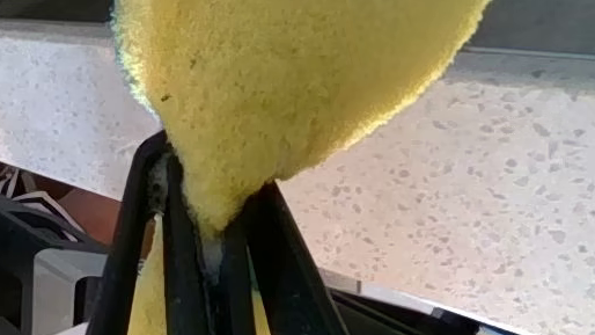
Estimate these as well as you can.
Range to the spot at column 594, row 73 in centimetres?
Answer:
24.5 cm.
Need depth of the spot at column 558, row 42 from the camera. Give it in centimetres.
Answer:
26.6 cm.
what is distance of the spot at column 413, row 121 to the camera
Give it in centimetres.
Answer:
28.1 cm.
